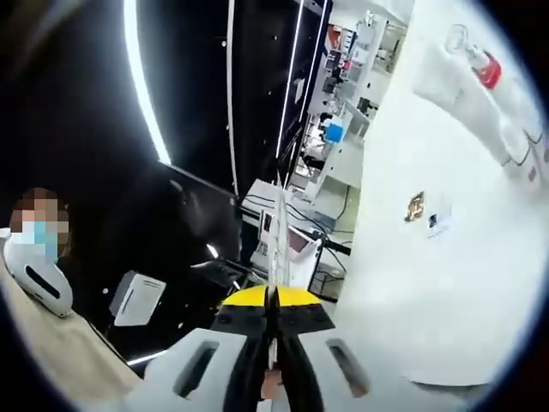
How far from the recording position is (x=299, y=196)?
13.667ft

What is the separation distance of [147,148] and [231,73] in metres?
1.77

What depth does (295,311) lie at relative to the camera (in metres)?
0.08

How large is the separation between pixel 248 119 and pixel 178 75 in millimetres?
2044

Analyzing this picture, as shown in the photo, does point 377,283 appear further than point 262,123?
No

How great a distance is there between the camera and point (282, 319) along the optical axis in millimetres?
72

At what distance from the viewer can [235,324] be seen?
0.07 m

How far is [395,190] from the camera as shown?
17.02 inches

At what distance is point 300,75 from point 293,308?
226.20 inches

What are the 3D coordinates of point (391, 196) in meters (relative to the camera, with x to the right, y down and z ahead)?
(0.353, -0.029, 0.452)

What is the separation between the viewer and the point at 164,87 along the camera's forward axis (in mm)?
1513

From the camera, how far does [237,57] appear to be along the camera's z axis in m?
2.21

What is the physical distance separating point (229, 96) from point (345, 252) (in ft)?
9.60

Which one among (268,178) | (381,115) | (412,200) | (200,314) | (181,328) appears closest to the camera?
(412,200)

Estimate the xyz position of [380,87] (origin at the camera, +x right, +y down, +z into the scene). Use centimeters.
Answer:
(129.6, -142.5, 152.7)

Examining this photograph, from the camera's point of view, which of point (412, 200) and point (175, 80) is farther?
point (175, 80)

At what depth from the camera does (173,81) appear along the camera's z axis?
61.74 inches
